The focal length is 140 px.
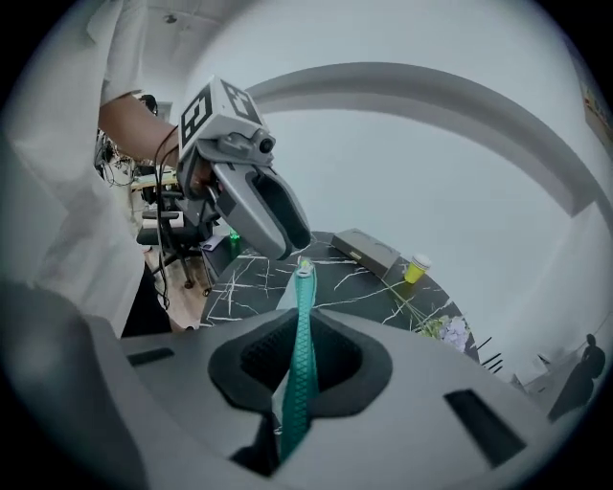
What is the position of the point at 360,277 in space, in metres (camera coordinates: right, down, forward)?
(0.173, 0.121, 0.443)

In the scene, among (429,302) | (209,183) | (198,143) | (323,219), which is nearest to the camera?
(198,143)

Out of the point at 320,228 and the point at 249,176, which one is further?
the point at 320,228

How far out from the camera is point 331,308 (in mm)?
318

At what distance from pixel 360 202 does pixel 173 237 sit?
1.317 metres

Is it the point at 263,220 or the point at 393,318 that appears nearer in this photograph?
the point at 263,220

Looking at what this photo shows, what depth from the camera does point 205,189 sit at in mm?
127

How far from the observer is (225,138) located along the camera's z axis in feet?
0.348

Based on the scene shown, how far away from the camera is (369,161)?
1.935ft

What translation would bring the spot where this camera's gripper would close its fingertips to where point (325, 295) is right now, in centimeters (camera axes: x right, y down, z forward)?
(5.3, 8.9, 24.6)

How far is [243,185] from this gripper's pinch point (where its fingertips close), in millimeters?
110

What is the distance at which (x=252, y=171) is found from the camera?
13.4 cm

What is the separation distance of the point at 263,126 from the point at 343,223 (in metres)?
0.665

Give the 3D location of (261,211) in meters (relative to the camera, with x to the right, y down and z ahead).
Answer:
(-0.036, -0.022, 0.113)

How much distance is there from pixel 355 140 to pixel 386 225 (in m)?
0.432

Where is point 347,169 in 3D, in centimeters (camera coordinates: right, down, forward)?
(19.9, -34.4, 66.1)

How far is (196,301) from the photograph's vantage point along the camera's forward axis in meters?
0.900

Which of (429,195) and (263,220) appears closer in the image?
(263,220)

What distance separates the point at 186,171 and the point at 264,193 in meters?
0.086

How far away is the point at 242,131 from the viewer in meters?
0.119

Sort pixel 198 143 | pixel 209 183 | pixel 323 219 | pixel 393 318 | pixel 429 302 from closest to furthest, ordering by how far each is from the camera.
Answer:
pixel 198 143
pixel 209 183
pixel 393 318
pixel 429 302
pixel 323 219

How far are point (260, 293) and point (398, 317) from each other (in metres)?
0.364

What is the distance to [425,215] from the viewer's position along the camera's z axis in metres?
0.518

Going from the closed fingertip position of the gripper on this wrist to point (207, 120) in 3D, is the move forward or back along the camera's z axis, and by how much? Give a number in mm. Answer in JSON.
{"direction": "back", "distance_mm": 20}

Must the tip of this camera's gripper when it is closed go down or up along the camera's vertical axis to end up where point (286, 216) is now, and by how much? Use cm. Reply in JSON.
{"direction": "up", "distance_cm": 7.9}

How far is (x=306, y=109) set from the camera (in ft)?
2.189

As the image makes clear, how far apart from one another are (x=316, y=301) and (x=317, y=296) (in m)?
0.019
